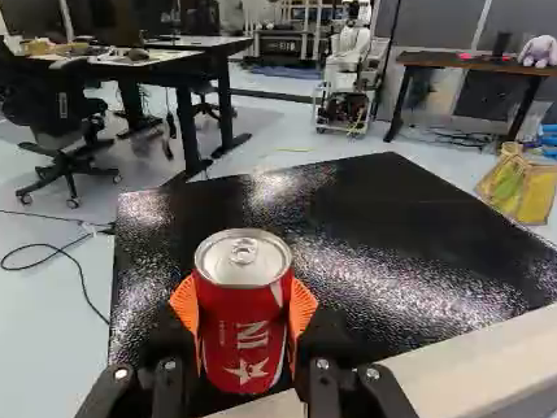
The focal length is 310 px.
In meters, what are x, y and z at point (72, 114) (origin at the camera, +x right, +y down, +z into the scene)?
(-1.109, -0.505, 1.608)

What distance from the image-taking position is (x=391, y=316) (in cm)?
27.4

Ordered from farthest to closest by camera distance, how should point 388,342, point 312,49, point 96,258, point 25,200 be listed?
point 312,49 > point 25,200 > point 96,258 > point 388,342

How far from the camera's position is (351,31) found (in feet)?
8.280

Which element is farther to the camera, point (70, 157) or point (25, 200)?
point (70, 157)

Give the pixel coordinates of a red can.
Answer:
(243,339)

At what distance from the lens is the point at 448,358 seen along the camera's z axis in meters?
0.237

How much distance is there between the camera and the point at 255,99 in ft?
13.553

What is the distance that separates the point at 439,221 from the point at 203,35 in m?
2.541

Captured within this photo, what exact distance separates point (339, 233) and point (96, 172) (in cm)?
216.6

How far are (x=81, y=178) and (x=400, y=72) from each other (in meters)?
2.918

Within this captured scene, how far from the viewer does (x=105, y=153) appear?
2522mm

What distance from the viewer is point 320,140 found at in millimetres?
2937

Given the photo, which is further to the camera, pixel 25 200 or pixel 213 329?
pixel 25 200

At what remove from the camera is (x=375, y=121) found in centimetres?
344.5

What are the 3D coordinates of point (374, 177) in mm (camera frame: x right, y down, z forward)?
(144, -45, 498)

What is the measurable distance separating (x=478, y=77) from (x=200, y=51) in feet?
8.104

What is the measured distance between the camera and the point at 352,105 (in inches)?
114.08
